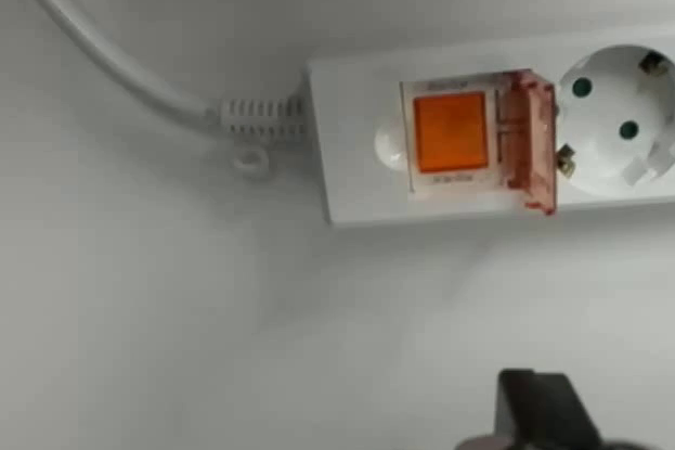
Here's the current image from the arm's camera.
**Question:** Is the orange switch more than 0.4 inches in width?
[a] Yes [b] No
**Answer:** [a]

**Question:** Tell me the distance between the camera and the orange switch.
[a] 2.8 inches [b] 9.0 inches [c] 5.0 inches
**Answer:** [b]

